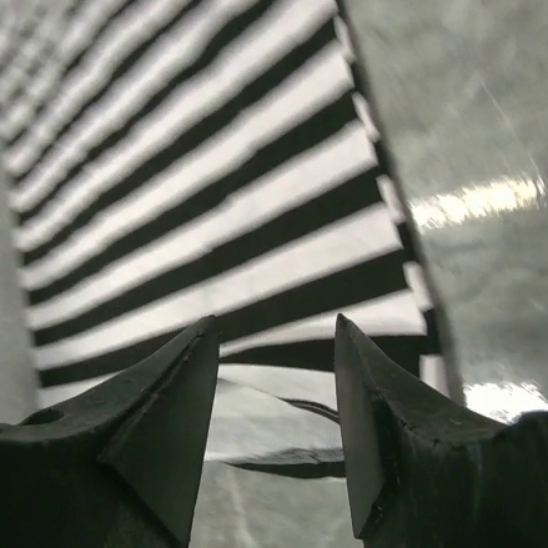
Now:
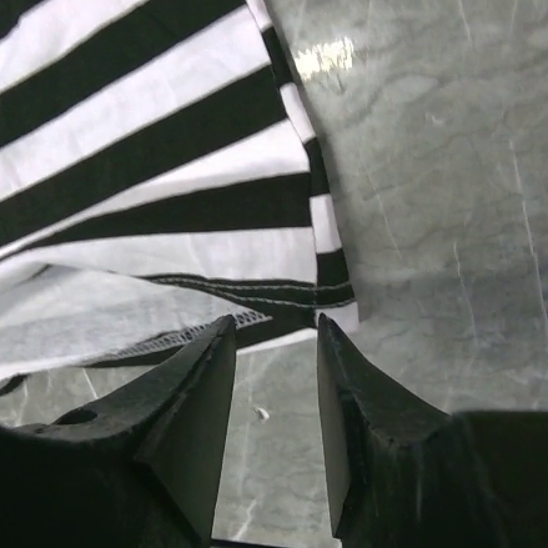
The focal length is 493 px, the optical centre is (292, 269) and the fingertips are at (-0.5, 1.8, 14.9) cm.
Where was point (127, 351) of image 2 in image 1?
[266, 458]
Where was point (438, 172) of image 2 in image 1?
[539, 350]
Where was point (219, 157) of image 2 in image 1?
[355, 311]
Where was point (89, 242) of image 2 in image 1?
[250, 366]
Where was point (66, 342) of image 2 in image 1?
[221, 441]
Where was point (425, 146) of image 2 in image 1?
[527, 326]
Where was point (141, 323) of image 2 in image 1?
[279, 437]
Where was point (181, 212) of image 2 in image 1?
[321, 353]
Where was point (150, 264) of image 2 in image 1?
[291, 390]
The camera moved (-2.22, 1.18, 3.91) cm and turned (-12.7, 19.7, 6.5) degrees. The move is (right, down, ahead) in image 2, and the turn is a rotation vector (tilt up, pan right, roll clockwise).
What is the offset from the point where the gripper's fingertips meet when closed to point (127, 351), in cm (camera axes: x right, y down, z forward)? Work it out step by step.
In image 1: (266, 458)
Lens distortion: small
Without the rotation = (266, 458) rotated by (12.7, -19.7, -6.5) degrees = (109, 360)
Parallax in x = 109 - 127 = -18 px
Pixels from centre = 109 - 292 = -183 px
Depth = (focal length · move right - pixels from centre · move ahead) / parallax = (493 · (-2.22) - (-183) · 3.91) / (-18) = (-1094.46 - (-715.53)) / (-18) = -378.93 / (-18) = 21.1 cm
Right of the camera = (x - centre x) · depth / focal length = (127 - 292) · 21.1 / 493 = -7.1 cm
Down from the camera = (y - centre y) · depth / focal length = (351 - 269) · 21.1 / 493 = 3.5 cm
Offset = (right, down, depth) - fingertips = (-7.1, 3.5, 21.1) - (-0.5, 1.8, 14.9) = (-6.6, 1.7, 6.2) cm
If I closed now, would that point be between the fingertips? no
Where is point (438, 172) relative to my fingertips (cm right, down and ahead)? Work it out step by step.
In image 1: (539, 350)
Lens distortion: small
Without the rotation = (539, 350) rotated by (12.7, -19.7, -6.5) degrees = (351, 220)
Parallax in x = 351 - 438 = -87 px
Pixels from centre = 351 - 292 = 59 px
Depth = (focal length · move right - pixels from centre · move ahead) / parallax = (493 · (-2.22) - 59 · 3.91) / (-87) = (-1094.46 - 230.69) / (-87) = -1325.15 / (-87) = 15.2 cm
Right of the camera = (x - centre x) · depth / focal length = (438 - 292) · 15.2 / 493 = 4.5 cm
Down from the camera = (y - centre y) · depth / focal length = (172 - 269) · 15.2 / 493 = -3.0 cm
Offset = (right, down, depth) - fingertips = (4.5, -3.0, 15.2) - (-0.5, 1.8, 14.9) = (5.0, -4.8, 0.3) cm
If I closed now, would that point be between the fingertips? no
